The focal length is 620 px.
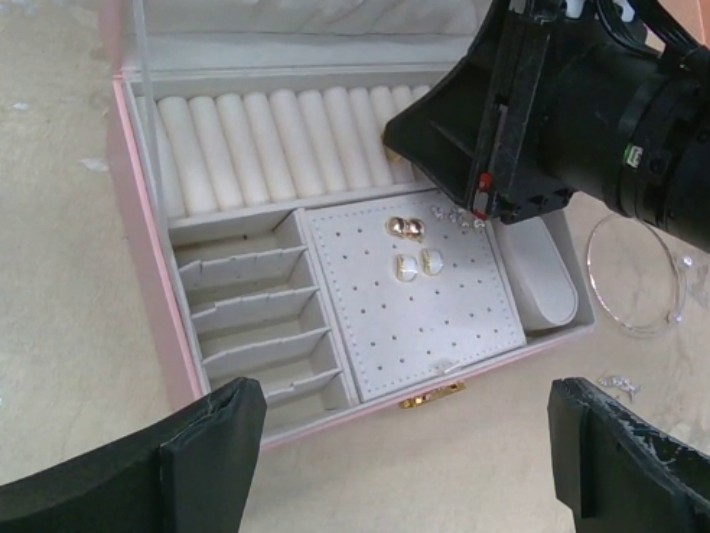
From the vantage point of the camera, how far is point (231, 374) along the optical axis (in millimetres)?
289

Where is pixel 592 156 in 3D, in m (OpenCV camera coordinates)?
(0.087, -0.040, 0.218)

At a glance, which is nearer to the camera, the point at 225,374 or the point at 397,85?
the point at 225,374

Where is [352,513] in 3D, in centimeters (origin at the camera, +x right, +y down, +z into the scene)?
(-0.1, 14.4, 36.0)

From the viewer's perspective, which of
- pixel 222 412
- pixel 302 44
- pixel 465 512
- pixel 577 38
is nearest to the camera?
pixel 222 412

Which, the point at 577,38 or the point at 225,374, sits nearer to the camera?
the point at 577,38

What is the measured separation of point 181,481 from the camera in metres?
0.103

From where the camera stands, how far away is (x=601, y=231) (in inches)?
19.04

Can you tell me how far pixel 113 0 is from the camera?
0.812 ft

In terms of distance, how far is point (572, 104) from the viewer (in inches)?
8.67

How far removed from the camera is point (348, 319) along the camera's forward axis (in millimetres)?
298

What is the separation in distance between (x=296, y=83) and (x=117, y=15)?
0.301 feet

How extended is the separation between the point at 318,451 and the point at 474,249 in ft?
0.481

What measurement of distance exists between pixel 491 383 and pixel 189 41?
0.896 ft

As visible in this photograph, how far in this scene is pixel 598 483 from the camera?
10.9 cm

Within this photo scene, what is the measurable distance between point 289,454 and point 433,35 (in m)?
0.248

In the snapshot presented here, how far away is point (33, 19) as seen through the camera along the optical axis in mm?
353

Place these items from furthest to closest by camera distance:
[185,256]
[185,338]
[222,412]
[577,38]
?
[185,256], [185,338], [577,38], [222,412]

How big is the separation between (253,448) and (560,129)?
0.522ft

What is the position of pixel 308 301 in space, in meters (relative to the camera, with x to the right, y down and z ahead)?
(-0.021, 0.017, 0.302)

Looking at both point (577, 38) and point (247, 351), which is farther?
point (247, 351)

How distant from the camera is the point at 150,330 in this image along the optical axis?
1.118 ft

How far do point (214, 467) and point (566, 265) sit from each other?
287mm
